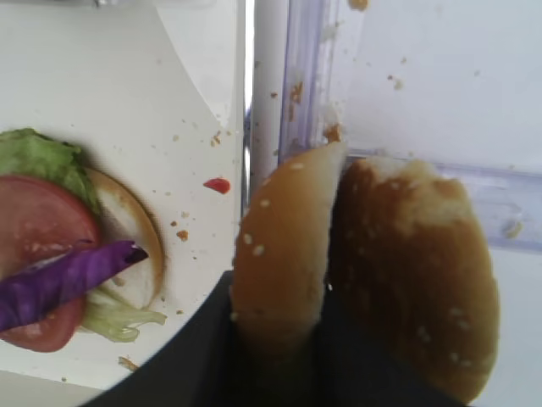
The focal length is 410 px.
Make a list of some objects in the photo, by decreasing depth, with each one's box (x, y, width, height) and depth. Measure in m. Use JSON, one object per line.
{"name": "green lettuce leaf", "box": [82, 288, 85, 55], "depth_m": 0.199}
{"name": "green lettuce leaf", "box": [0, 128, 100, 87], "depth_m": 0.179}
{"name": "purple cabbage piece", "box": [0, 241, 148, 91], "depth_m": 0.177}
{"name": "white tray", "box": [0, 0, 243, 389], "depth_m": 0.176}
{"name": "red tomato slice", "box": [0, 176, 99, 176], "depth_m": 0.170}
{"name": "clear plastic container", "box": [279, 0, 263, 252], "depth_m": 0.159}

